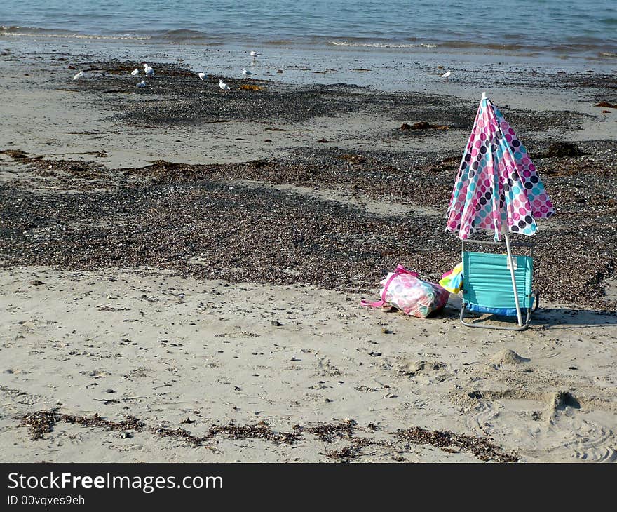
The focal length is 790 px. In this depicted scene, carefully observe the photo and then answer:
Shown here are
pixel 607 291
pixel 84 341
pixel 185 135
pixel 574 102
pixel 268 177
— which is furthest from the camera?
pixel 574 102

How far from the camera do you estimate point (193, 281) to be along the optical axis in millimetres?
7766

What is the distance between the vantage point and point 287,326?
22.1 feet

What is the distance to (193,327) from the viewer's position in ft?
21.7

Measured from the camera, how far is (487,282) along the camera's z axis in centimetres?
711

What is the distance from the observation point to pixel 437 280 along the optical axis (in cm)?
798

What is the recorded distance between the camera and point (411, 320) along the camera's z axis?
22.9 feet

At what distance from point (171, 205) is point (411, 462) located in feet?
21.0

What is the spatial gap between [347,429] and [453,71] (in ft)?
73.6

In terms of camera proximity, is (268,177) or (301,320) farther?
(268,177)

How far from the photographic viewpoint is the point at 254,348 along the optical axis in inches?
247

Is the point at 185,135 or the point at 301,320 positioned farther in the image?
the point at 185,135

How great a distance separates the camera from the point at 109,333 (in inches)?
254

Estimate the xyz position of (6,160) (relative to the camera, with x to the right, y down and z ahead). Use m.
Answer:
(-4.80, -1.51, 12.49)

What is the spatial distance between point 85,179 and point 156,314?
5.29 metres

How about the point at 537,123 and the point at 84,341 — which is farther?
the point at 537,123

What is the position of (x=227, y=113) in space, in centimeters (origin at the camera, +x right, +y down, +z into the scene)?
(-174, -305, 1688)

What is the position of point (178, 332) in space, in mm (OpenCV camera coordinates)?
(-1078, 637, 6512)

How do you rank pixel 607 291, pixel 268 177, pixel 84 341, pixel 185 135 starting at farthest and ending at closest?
pixel 185 135, pixel 268 177, pixel 607 291, pixel 84 341

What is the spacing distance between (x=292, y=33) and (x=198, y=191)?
27696 millimetres

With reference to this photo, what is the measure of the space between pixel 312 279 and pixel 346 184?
3.99 meters

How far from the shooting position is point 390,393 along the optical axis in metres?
5.59
